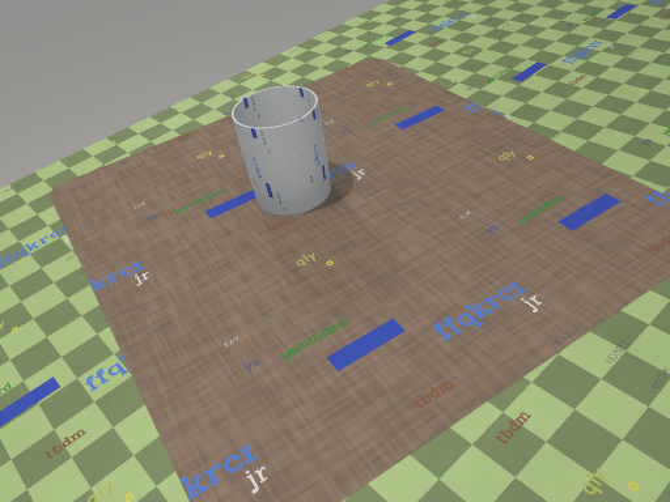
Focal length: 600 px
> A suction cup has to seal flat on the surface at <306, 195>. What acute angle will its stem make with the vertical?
88°.
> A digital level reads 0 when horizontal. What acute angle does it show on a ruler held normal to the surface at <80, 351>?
90°.
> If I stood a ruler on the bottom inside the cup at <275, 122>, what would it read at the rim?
7.3 cm.
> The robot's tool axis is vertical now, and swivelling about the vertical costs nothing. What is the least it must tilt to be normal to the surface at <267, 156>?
89°.
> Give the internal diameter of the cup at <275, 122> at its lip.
5.9 cm.
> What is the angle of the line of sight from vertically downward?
49°.
